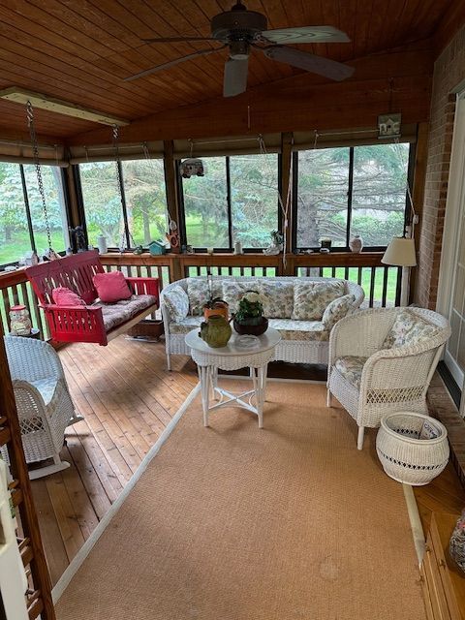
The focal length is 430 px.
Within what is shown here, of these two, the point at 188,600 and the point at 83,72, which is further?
the point at 83,72

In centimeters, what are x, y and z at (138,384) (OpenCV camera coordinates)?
(-90, 71, 410)

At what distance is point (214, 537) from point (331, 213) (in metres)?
3.65

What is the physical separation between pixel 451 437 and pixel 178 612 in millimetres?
1919

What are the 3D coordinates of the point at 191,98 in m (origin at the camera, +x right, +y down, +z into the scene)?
(-0.44, -2.28, 4.64)

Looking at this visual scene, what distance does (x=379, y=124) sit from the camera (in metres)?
4.37

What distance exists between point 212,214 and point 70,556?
12.8 feet

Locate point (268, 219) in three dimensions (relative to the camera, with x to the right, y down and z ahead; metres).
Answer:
(0.43, -1.07, 5.06)

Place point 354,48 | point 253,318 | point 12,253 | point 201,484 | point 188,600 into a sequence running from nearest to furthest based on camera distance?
point 188,600, point 201,484, point 253,318, point 354,48, point 12,253

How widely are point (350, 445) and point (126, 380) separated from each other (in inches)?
87.3

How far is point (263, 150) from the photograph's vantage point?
15.7ft

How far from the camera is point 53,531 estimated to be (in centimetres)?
236

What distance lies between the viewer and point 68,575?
2.04 metres

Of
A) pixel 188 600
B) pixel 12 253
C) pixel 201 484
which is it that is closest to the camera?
pixel 188 600

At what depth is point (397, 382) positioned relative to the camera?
2826 millimetres

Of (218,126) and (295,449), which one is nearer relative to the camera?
(295,449)

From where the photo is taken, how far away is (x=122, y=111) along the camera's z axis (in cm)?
464

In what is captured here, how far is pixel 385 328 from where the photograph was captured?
3.38 metres

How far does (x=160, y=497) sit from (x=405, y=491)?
1448 millimetres

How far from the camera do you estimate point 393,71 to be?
167 inches

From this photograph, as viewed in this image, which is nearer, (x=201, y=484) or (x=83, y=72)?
(x=201, y=484)

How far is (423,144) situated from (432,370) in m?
2.60

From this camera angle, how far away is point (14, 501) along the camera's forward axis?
1253 mm
